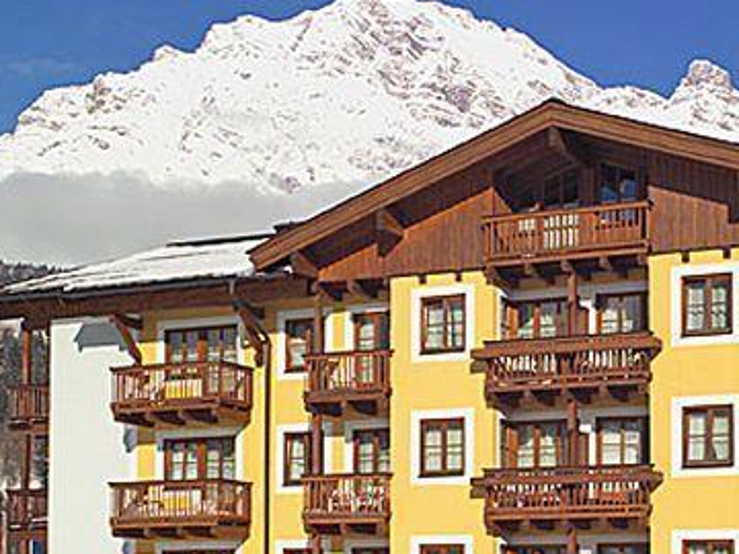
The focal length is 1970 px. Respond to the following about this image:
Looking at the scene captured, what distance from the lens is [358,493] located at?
38883 mm

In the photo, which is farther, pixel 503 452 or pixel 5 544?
pixel 5 544

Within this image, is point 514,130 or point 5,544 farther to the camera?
point 5,544

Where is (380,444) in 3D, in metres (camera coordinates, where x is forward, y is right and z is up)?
(39.87, 0.23, -3.38)

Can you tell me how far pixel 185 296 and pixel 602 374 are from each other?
10077 mm

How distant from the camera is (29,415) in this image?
150 feet

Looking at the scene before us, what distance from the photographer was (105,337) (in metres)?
43.9

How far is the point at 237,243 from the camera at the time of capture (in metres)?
45.7

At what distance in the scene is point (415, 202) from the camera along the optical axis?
38.9 meters

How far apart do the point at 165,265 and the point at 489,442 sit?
31.6ft

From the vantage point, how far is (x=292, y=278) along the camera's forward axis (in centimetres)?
4013

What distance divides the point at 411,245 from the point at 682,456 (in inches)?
280

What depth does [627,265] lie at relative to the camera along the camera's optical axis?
36.9 m

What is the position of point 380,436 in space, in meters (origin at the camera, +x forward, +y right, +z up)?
(39.88, 0.23, -3.22)

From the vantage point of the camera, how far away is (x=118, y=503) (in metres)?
41.7

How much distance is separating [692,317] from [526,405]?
3813mm

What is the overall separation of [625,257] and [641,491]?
439 cm

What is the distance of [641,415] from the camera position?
36691mm

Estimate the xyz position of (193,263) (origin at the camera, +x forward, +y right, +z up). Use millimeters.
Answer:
(43149, -3768, 274)

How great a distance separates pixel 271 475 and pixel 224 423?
1.63 meters
